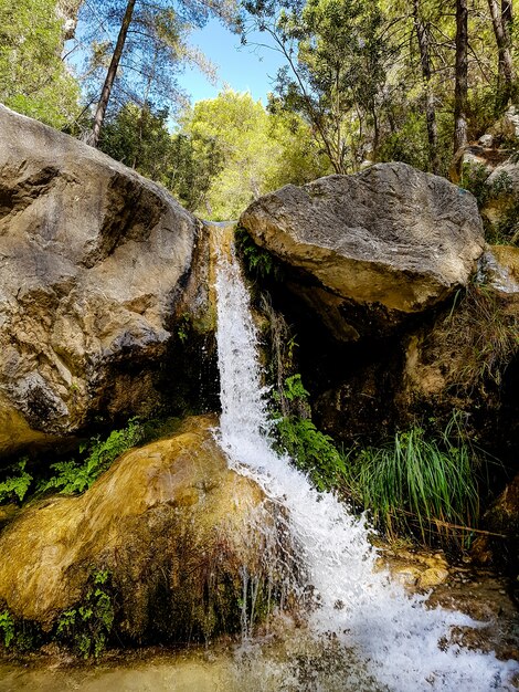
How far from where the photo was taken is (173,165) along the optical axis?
14414 mm

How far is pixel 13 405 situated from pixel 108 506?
127 cm

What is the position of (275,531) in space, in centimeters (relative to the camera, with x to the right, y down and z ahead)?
(13, 145, 303)

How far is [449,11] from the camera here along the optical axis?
10250 millimetres

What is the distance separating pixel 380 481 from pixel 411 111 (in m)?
9.33

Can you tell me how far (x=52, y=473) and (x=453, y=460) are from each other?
3.95m

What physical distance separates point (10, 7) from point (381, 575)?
1366cm

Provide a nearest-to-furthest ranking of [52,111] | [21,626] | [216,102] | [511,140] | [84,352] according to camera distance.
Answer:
[21,626] → [84,352] → [511,140] → [52,111] → [216,102]

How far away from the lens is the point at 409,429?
14.0ft

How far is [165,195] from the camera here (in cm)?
469

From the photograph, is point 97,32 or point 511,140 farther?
point 97,32

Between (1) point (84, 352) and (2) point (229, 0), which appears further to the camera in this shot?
(2) point (229, 0)

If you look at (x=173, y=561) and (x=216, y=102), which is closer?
(x=173, y=561)

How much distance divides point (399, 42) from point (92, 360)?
40.5 ft

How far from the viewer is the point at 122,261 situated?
4129mm

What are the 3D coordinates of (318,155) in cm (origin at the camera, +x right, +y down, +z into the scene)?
(200, -646, 1308)

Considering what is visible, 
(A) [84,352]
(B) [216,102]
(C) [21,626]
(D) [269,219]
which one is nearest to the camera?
(C) [21,626]

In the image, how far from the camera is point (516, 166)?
6367 millimetres

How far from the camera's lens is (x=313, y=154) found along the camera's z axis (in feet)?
43.3

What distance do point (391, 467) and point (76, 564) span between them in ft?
9.52

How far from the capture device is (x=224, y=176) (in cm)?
1947

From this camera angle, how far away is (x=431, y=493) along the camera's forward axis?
364 cm

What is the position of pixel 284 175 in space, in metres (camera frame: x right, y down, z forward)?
(0.95, -6.51, 14.73)
